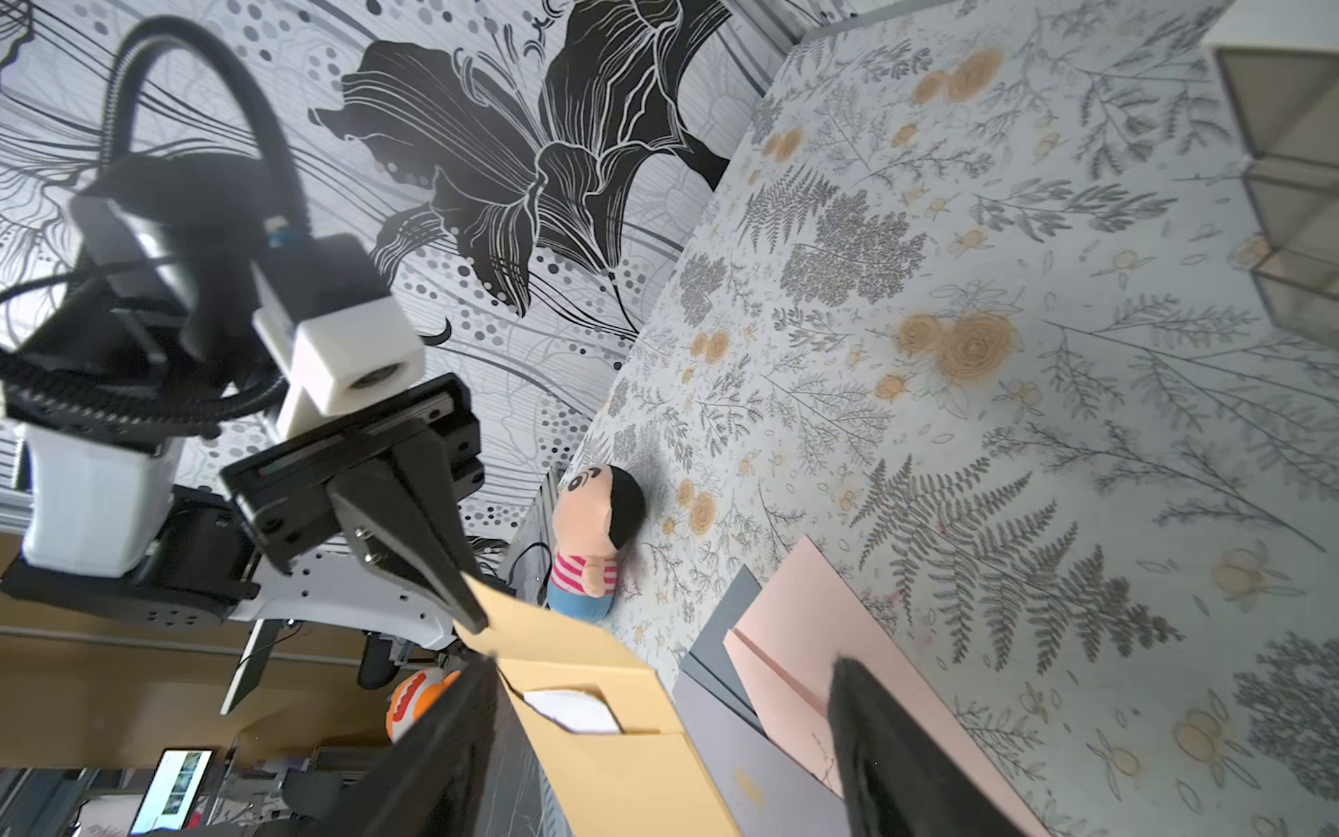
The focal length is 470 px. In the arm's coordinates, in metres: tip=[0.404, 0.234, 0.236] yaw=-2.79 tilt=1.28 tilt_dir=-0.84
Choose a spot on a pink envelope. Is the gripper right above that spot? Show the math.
Pink envelope: pixel (806, 623)
Where the gripper would land: (1056, 746)
Gap right in the image ≈ -0.122 m
Gap up in the image ≈ 0.073 m
Image right, in the arm's axes = (cos(yaw), sin(yaw)) = (cos(-2.79), sin(-2.79)) = (-0.939, -0.344)
Image up, in the arm's axes = (-sin(yaw), cos(yaw)) = (0.344, -0.939)
Move = gap right × image right + gap up × image up = -0.122 × (-0.939, -0.344) + 0.073 × (0.344, -0.939) = (0.140, -0.027) m
Goal = tip + move = (0.404, 0.234) + (0.140, -0.027) = (0.544, 0.207) m
Length of the move = √(0.140² + (-0.027)²) = 0.143 m
Lined up (within 0.02 m)? 0.143 ≥ 0.02, so no
